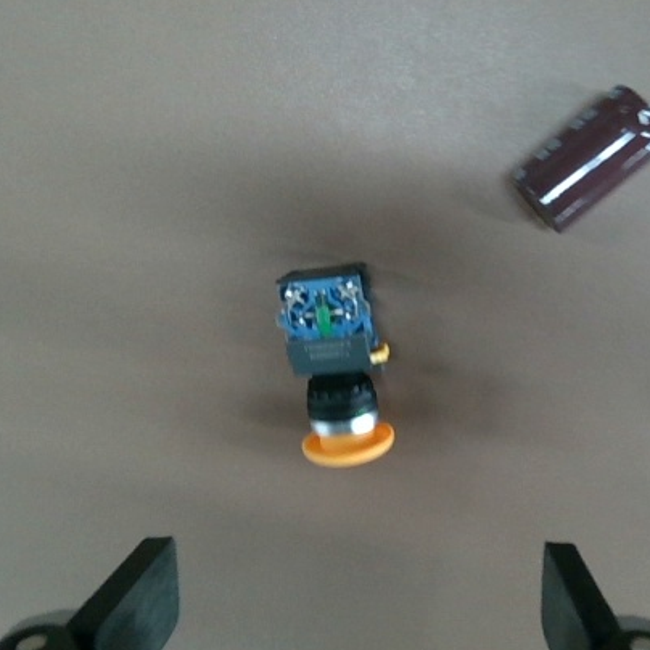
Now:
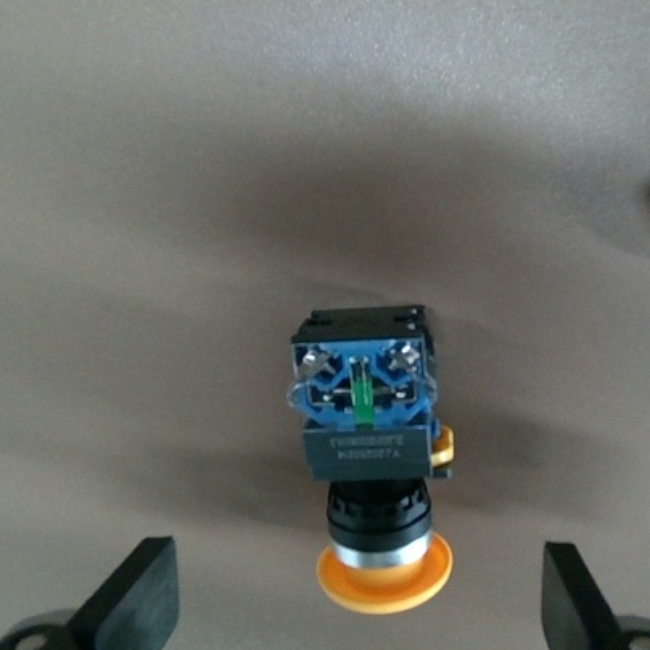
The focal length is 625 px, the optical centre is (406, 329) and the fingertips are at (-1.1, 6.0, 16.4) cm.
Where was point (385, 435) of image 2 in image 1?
[339, 341]
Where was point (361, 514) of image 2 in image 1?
[327, 397]
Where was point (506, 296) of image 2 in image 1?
[418, 253]
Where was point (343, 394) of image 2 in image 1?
[311, 317]
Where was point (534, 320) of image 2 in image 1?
[438, 269]
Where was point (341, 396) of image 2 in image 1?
[310, 318]
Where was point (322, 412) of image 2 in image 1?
[298, 329]
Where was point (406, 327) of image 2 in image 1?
[349, 271]
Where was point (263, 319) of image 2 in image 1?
[259, 281]
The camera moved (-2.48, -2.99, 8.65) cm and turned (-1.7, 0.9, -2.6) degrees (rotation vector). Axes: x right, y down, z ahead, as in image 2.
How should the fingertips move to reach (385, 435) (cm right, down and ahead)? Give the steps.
Same point in image 1: (339, 341)
Lens distortion: small
Corrected for the turn = (339, 341) rotated by (1.7, -0.9, 2.6) degrees = (329, 319)
Shift in y = 319 − 435 = -116 px
Pixels from centre = 319 − 329 = -10 px
Depth = (focal length × move down − pixels from centre × move ahead) / shift = (625 × (-2.99) − (-10) × 8.65) / (-116) = (-1868.75 − (-86.5)) / (-116) = -1782.25 / (-116) = 15.4 cm
Right of the camera = (x − centre x) × depth / focal length = (385 − 406) × 15.4 / 625 = -0.5 cm
Down from the camera = (y − centre y) × depth / focal length = (435 − 329) × 15.4 / 625 = 2.6 cm
Offset = (right, down, depth) − fingertips = (-0.5, 2.6, 15.4) − (-1.1, 6.0, 16.4) = (0.6, -3.4, -1.0) cm
Is that point where the fingertips would close? no
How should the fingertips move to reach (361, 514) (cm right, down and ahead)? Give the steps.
Same point in image 1: (327, 397)
Lens distortion: small
Corrected for the turn = (327, 397) rotated by (1.7, -0.9, 2.6) degrees = (315, 375)
Shift in y = 375 − 514 = -139 px
Pixels from centre = 375 − 329 = 46 px
Depth = (focal length × move down − pixels from centre × move ahead) / shift = (625 × (-2.99) − 46 × 8.65) / (-139) = (-1868.75 − 397.9) / (-139) = -2266.65 / (-139) = 16.3 cm
Right of the camera = (x − centre x) × depth / focal length = (361 − 406) × 16.3 / 625 = -1.2 cm
Down from the camera = (y − centre y) × depth / focal length = (514 − 329) × 16.3 / 625 = 4.8 cm
Offset = (right, down, depth) − fingertips = (-1.2, 4.8, 16.3) − (-1.1, 6.0, 16.4) = (-0.1, -1.2, -0.1) cm
Is that point where the fingertips would close? maybe
